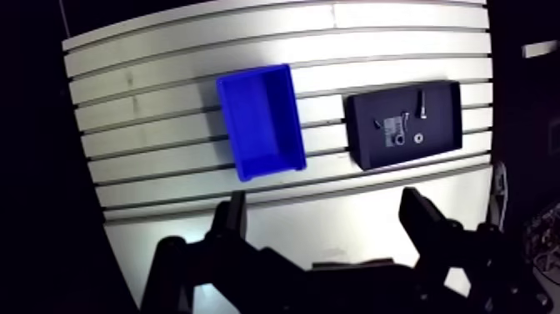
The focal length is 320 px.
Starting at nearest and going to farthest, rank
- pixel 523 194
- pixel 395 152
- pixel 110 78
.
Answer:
pixel 110 78 < pixel 395 152 < pixel 523 194

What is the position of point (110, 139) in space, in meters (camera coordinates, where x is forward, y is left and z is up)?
(0.510, 0.275, 0.036)

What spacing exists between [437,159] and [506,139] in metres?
1.505

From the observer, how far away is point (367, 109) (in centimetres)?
51.3

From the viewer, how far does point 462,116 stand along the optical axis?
498 millimetres

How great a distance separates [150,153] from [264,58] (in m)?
0.248

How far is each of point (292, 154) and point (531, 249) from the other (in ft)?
7.521

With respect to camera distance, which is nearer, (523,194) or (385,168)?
(385,168)

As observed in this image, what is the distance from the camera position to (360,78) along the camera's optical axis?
0.503 meters

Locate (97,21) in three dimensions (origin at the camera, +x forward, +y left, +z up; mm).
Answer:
(1265, 811, 662)

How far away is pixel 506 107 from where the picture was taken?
1489 mm

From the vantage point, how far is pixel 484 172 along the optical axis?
556 millimetres

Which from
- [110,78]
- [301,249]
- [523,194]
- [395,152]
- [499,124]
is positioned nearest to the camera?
[110,78]

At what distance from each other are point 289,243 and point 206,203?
0.168m

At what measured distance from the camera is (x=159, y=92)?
493 mm

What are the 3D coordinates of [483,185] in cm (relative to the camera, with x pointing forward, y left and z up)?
(56.5, -45.8, -5.4)

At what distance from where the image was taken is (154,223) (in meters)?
0.545

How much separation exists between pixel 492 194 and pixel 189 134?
2.099 feet

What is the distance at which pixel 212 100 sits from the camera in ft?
1.650

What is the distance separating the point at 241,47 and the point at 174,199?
285 millimetres

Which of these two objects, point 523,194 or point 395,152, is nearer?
point 395,152

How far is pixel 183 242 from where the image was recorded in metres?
0.119

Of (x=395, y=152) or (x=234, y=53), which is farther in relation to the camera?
(x=395, y=152)
